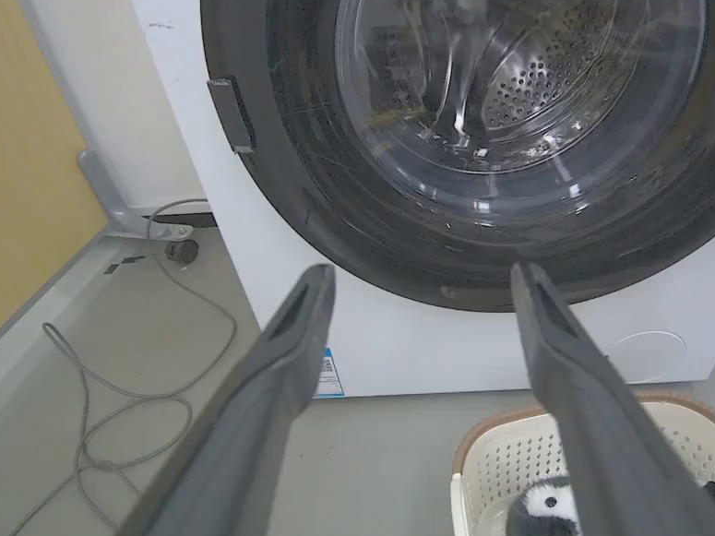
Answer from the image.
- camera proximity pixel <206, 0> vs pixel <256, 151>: pixel <206, 0>
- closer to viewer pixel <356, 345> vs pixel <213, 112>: pixel <213, 112>
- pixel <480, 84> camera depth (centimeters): 41.0
